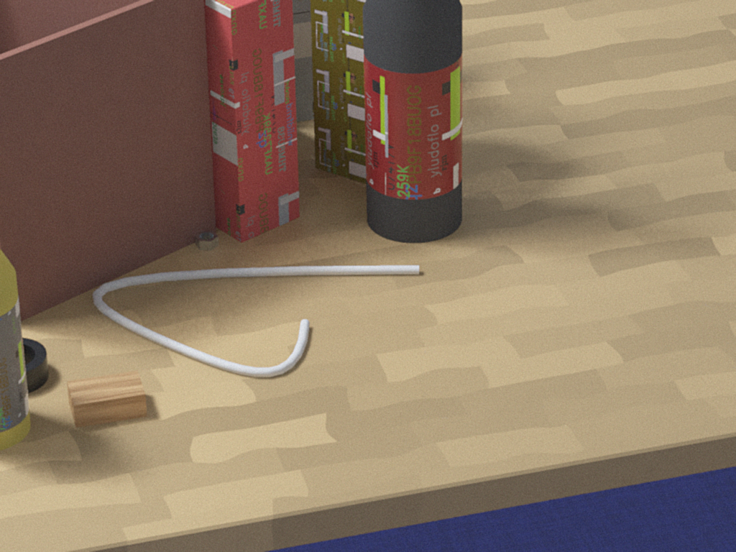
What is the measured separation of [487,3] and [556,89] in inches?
6.99

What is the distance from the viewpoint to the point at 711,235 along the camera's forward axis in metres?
2.17

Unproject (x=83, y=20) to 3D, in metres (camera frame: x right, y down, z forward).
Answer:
(-0.228, -0.204, 2.208)

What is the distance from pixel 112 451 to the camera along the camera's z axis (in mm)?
1936

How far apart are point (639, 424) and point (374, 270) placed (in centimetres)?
27.6

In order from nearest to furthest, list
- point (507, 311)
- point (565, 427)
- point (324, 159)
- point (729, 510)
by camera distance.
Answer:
1. point (565, 427)
2. point (507, 311)
3. point (324, 159)
4. point (729, 510)

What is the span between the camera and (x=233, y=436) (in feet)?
6.39

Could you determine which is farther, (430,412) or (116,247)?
(116,247)

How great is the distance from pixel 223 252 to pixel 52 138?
0.20 metres

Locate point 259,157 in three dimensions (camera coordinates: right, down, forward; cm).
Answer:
(-8.5, -9.2, 214.6)

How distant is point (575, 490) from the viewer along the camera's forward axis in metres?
1.93

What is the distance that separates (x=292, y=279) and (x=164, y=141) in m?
0.14

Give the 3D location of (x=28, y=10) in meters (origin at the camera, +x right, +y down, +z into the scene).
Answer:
(-0.279, -0.218, 2.268)

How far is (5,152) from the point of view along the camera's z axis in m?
2.00

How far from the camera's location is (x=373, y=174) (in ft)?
7.07

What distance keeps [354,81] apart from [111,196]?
234 millimetres

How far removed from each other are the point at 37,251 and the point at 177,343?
129 millimetres

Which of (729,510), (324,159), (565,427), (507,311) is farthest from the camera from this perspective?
(729,510)

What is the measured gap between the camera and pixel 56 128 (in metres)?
2.03

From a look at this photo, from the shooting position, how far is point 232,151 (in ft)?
7.00

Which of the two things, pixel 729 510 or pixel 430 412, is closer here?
pixel 430 412

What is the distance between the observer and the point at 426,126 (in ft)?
6.93
